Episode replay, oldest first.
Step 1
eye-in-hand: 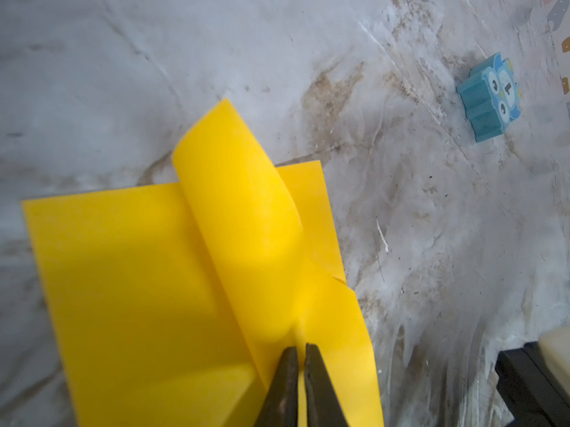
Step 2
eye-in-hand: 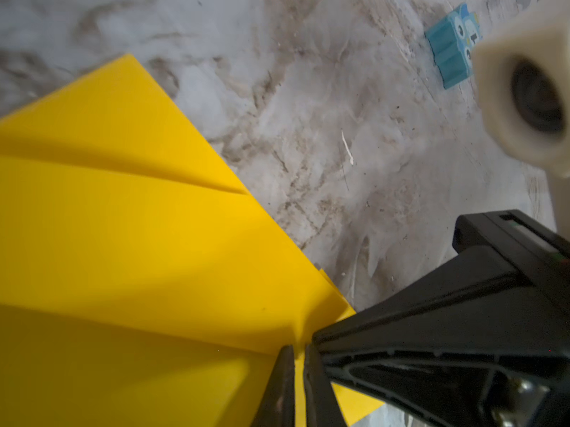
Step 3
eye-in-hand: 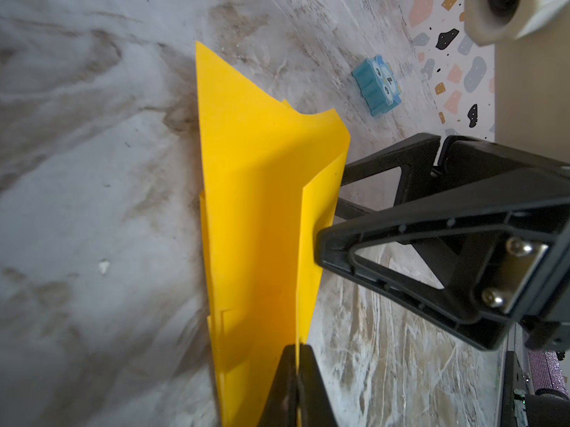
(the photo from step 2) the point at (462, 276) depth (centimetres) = 8.5
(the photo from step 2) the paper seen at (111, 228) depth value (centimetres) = 7.2
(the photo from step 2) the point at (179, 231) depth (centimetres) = 8.1
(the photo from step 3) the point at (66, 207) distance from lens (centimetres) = 7.7
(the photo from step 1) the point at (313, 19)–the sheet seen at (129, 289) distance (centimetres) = 14.0
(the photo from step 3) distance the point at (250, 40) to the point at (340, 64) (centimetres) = 11.5
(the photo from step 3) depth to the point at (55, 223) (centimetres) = 7.4
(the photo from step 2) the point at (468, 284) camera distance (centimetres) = 8.1
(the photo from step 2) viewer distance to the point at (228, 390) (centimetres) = 8.4
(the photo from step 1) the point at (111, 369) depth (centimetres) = 6.9
